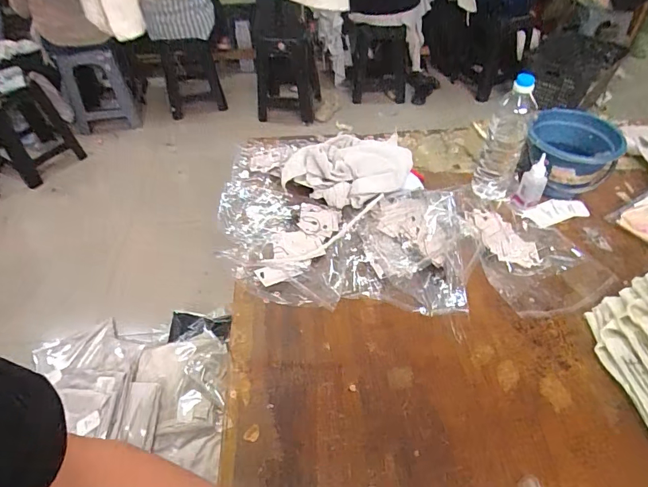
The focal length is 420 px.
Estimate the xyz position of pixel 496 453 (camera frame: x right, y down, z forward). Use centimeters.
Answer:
(24.3, 29.4, 58.8)

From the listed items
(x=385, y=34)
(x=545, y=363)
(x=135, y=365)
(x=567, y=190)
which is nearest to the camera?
(x=545, y=363)

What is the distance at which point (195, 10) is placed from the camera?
1989 mm

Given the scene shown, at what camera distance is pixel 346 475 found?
56.5cm

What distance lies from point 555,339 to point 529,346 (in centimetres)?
4.7

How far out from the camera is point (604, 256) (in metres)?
0.81

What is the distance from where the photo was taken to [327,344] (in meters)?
0.69

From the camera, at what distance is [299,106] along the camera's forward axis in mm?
2396

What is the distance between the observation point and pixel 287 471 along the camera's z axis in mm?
569

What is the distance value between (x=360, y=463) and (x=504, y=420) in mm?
225

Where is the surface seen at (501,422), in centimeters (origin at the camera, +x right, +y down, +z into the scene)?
(26.2, 26.4, 61.7)

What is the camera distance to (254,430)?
604 mm

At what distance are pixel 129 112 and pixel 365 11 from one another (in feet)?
4.92

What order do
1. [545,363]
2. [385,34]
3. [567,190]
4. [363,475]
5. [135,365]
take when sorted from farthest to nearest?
[385,34] > [135,365] > [567,190] > [545,363] > [363,475]

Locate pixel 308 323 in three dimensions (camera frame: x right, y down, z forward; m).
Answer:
(-0.027, 0.136, 0.717)

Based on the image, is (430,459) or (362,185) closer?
(430,459)

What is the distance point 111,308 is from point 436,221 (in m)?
2.03

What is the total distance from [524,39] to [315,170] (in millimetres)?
2190

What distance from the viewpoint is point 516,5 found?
7.610 ft

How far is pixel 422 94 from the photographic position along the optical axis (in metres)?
2.52

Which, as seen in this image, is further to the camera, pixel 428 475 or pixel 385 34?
pixel 385 34

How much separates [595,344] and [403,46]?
2212mm

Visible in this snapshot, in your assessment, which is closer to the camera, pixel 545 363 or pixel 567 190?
pixel 545 363
